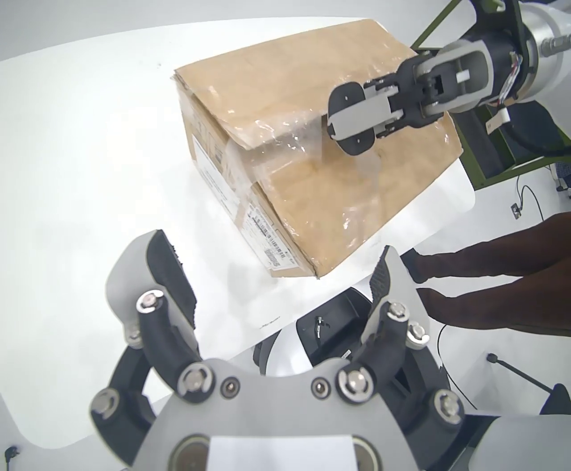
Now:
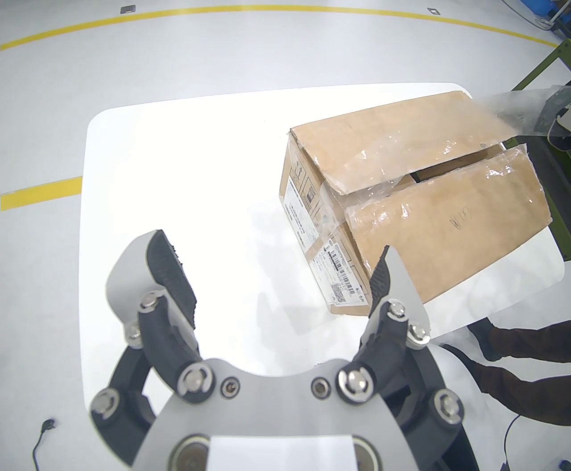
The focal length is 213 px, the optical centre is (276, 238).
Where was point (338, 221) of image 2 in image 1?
[250, 181]
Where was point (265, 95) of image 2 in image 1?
[155, 33]
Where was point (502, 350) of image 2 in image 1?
[427, 273]
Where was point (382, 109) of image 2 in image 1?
[288, 40]
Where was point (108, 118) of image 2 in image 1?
out of view
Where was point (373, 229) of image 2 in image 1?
[290, 187]
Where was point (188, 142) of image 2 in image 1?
[61, 107]
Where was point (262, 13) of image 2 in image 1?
out of view
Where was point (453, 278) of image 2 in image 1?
[374, 224]
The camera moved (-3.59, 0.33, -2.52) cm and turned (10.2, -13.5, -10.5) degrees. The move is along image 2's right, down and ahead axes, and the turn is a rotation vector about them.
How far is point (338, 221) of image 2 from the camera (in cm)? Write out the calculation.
Same point in image 1: (250, 181)
Lens distortion: small
Without the rotation = (250, 181) rotated by (-10.2, 13.5, 10.5) degrees = (307, 221)
Shift in x = 307 - 338 = -31 px
Pixels from centre = 307 - 276 = 31 px
Depth = (focal length * move right - pixels from centre * move ahead) / shift = (213 * (-3.59) - 31 * (-2.52)) / (-31) = (-764.67 - (-78.12)) / (-31) = -686.55 / (-31) = 22.1 cm
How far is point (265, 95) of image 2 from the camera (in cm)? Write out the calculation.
Same point in image 1: (155, 33)
Lens distortion: too large to triangulate
Depth by eye ~ 49.0 cm
